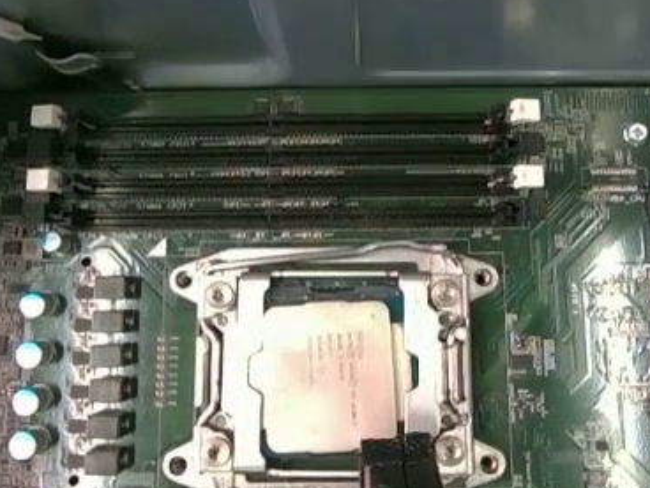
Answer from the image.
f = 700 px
Q: What's the camera depth reading for the cpu cover at (454, 366)?
A: 21.2 cm
Q: how far point (159, 476) from point (195, 345)
A: 4.0 cm
Q: What's the distance from my viewpoint to point (324, 457)?
A: 21.4 cm
Q: what is distance of the green motherboard at (645, 329) to the camera
A: 21.6 cm
Q: What distance is point (260, 174) from the camera at?
A: 22.6 cm
